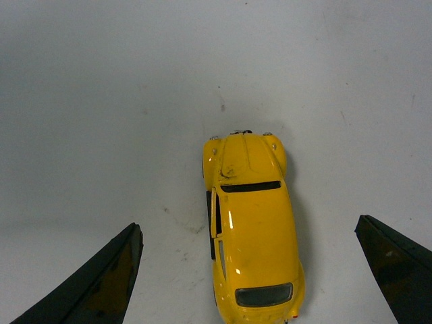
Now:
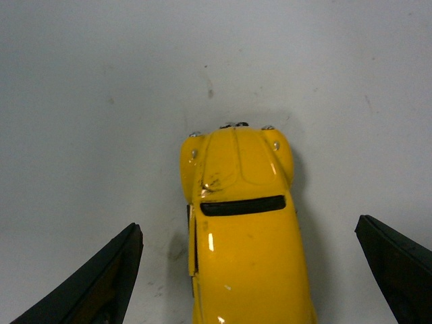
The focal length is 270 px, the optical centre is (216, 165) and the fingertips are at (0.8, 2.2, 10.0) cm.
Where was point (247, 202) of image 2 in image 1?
[254, 185]
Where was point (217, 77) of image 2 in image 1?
[228, 96]
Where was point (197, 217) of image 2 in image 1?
[219, 193]
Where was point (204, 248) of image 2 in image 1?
[225, 214]
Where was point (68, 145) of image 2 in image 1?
[111, 146]
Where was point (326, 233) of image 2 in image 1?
[311, 213]
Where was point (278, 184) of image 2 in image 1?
[275, 173]
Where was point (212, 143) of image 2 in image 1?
[228, 144]
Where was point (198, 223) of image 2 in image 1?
[220, 197]
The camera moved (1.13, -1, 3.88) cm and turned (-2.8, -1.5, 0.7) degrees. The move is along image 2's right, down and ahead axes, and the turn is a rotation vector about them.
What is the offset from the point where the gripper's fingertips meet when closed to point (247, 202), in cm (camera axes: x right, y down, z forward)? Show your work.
Same point in image 1: (254, 185)
Lens distortion: small
Without the rotation = (254, 185) rotated by (2.8, 1.5, -0.7) degrees = (261, 171)
Shift in y = 171 − 202 = -31 px
Pixels from centre = 171 − 165 = 6 px
Depth = (focal length × move down − pixels from centre × move ahead) ÷ shift = (270 × (-1) − 6 × 3.88) ÷ (-31) = (-270 − 23.28) ÷ (-31) = -293.28 ÷ (-31) = 9.5 cm
Right of the camera = (x − centre x) × depth ÷ focal length = (247 − 216) × 9.5 ÷ 270 = 1.1 cm
Down from the camera = (y − centre y) × depth ÷ focal length = (202 − 165) × 9.5 ÷ 270 = 1.3 cm
Offset = (right, down, depth) − fingertips = (1.1, 1.3, 9.5) − (0.8, 2.2, 10.0) = (0.3, -0.9, -0.5) cm
If I closed now, would that point be between the fingertips? maybe
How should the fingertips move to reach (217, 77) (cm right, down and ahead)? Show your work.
Same point in image 1: (228, 96)
Lens distortion: small
Without the rotation = (228, 96) rotated by (2.8, 1.5, -0.7) degrees = (234, 81)
Shift in x = 234 − 217 = 17 px
Pixels from centre = 234 − 216 = 18 px
Depth = (focal length × move right − pixels from centre × move ahead) ÷ shift = (270 × 1.13 − 18 × 3.88) ÷ 17 = (305.1 − 69.84) ÷ 17 = 235.26 ÷ 17 = 13.8 cm
Right of the camera = (x − centre x) × depth ÷ focal length = (217 − 216) × 13.8 ÷ 270 = 0.1 cm
Down from the camera = (y − centre y) × depth ÷ focal length = (77 − 165) × 13.8 ÷ 270 = -4.5 cm
Offset = (right, down, depth) − fingertips = (0.1, -4.5, 13.8) − (0.8, 2.2, 10.0) = (-0.7, -6.7, 3.8) cm
If I closed now, would that point be between the fingertips? no
